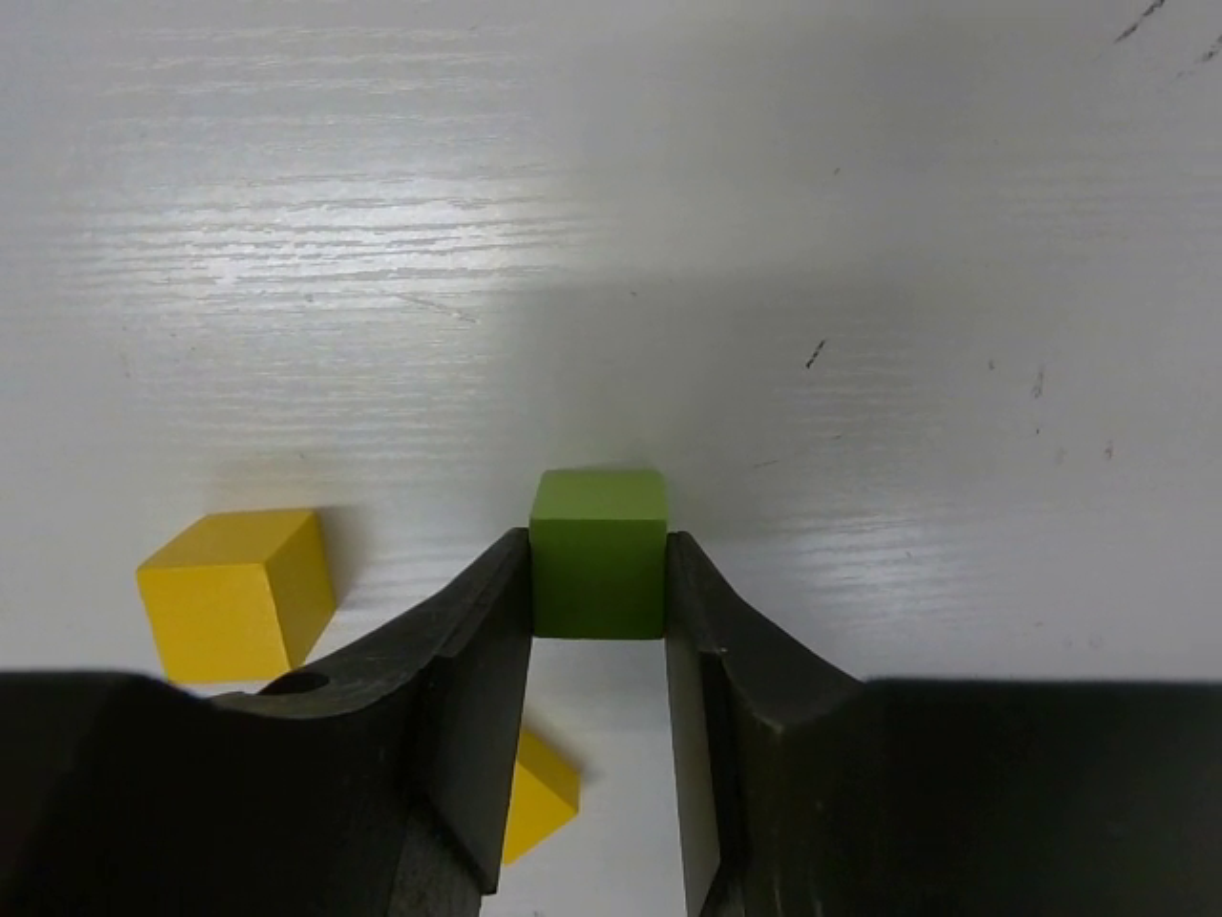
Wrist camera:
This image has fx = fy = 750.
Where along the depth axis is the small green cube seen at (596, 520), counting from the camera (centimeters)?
13.5
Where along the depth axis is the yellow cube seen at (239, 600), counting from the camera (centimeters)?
13.7
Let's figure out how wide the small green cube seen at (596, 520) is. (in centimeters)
2.4
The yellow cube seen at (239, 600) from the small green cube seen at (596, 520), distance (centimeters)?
6.8
